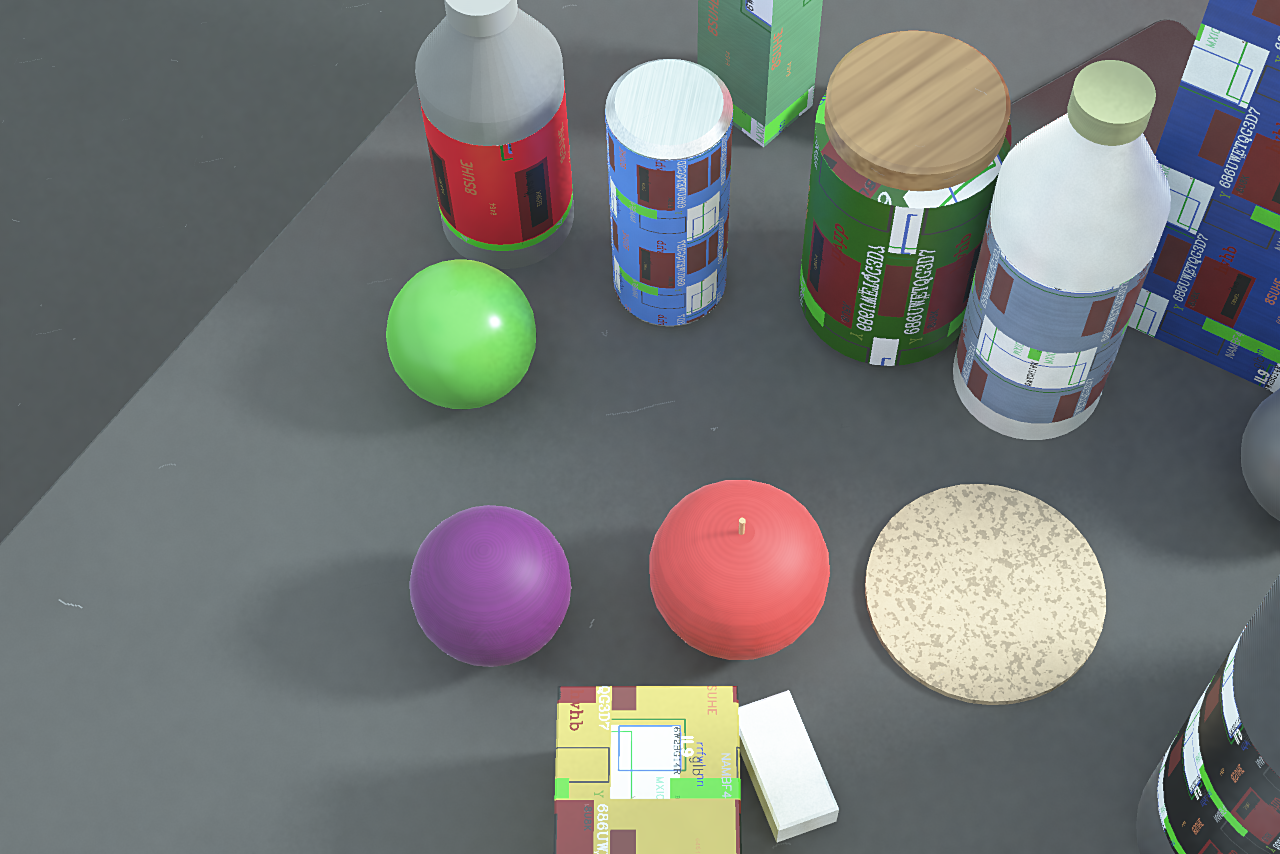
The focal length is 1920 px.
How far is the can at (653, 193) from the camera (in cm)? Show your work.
True size ≈ 5.1 cm
Edges: (609, 193), (729, 193)
Size in the image = 729 - 609 = 120 px
Distance = focal length × true size / size in the image = 1920 × 5.1 / 120 = 81.6 cm
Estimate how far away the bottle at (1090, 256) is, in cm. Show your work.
True size ≈ 6.6 cm
Edges: (987, 222), (1146, 275)
Size in the image = √((1146 - 987)² + (275 - 222)²) = 168 px
Distance = focal length × true size / size in the image = 1920 × 6.6 / 168 = 75.4 cm
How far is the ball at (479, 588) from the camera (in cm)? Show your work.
True size ≈ 6.5 cm
Edges: (414, 611), (566, 560)
Size in the image = √((566 - 414)² + (611 - 560)²) = 160 px
Distance = focal length × true size / size in the image = 1920 × 6.5 / 160 = 78.0 cm
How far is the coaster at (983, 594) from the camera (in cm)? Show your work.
True size ≈ 10.2 cm
Edges: (865, 594), (1105, 594)
Size in the image = 1105 - 865 = 240 px
Distance = focal length × true size / size in the image = 1920 × 10.2 / 240 = 81.6 cm
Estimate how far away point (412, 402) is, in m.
0.879
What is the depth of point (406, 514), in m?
0.850
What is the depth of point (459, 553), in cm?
76.8
